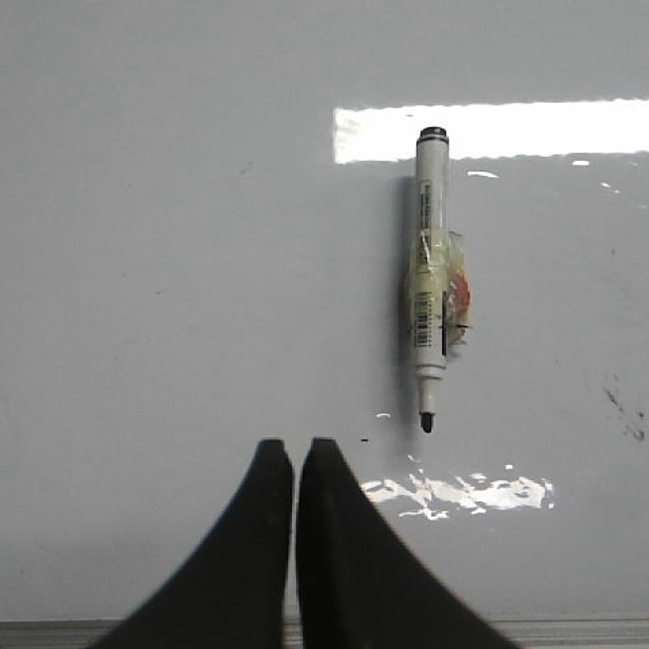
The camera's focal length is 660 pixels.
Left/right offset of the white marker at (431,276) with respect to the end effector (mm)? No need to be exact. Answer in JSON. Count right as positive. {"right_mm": 59}
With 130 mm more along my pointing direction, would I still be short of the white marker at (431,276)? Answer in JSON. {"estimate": true}
